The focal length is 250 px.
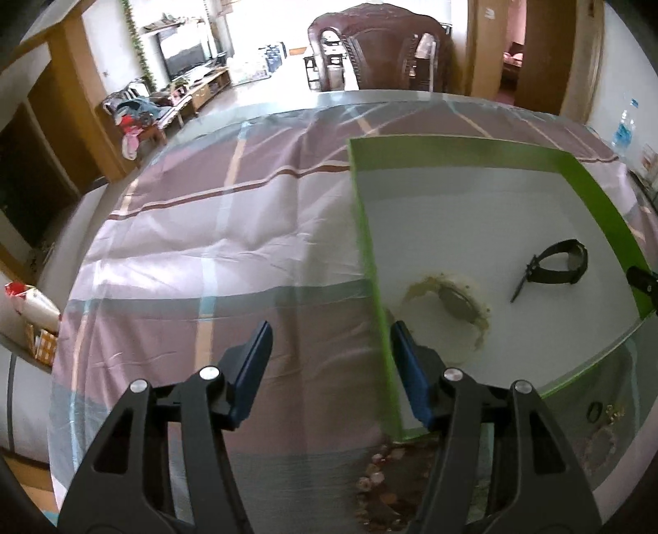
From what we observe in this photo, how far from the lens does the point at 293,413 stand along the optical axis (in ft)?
0.468

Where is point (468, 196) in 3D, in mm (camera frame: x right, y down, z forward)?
(146, -68, 232)

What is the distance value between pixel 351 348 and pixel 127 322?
0.724ft

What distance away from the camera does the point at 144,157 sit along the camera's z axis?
2.156 m

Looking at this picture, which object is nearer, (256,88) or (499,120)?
(499,120)

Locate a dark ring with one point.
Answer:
[594,412]

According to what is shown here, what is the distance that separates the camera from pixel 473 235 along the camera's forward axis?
0.204 meters

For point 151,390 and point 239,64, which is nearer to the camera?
point 151,390

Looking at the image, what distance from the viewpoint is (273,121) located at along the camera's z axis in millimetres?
386

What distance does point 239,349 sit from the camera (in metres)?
0.091

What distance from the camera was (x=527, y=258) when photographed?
183 mm

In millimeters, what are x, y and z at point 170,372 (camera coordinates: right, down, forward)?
(-130, 91, 161)

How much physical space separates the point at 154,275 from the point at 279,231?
14.6cm

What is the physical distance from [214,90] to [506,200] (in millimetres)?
4421

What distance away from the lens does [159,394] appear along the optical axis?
6.5 cm

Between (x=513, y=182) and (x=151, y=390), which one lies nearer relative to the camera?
(x=151, y=390)

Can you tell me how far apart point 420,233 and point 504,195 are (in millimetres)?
129

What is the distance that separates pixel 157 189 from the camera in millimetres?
316
